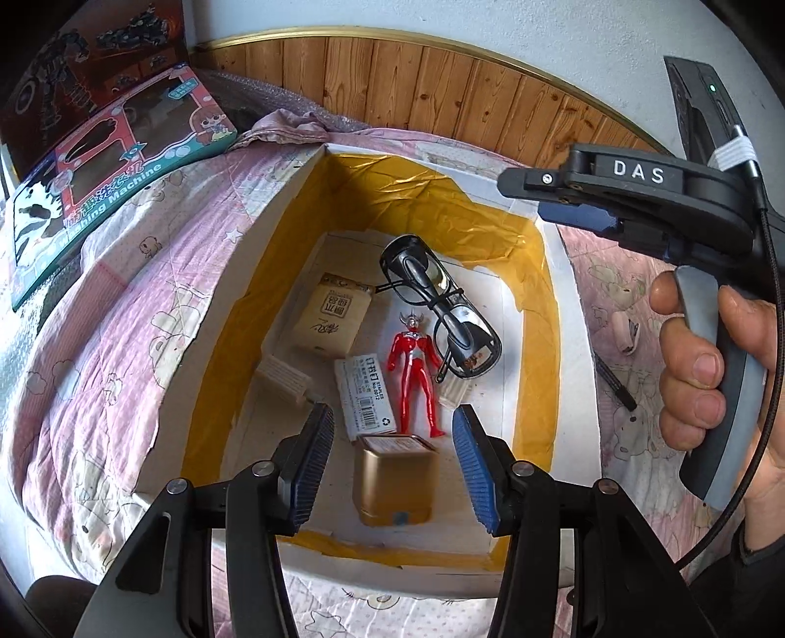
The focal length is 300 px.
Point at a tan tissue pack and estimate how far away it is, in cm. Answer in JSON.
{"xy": [334, 314], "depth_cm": 25.8}
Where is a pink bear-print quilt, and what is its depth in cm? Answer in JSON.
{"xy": [147, 305], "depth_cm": 26.0}
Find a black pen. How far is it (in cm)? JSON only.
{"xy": [615, 383], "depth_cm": 28.4}
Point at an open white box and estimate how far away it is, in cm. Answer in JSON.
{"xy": [555, 305], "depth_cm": 20.9}
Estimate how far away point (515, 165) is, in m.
0.511
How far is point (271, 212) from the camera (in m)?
0.192
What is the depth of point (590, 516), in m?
0.056
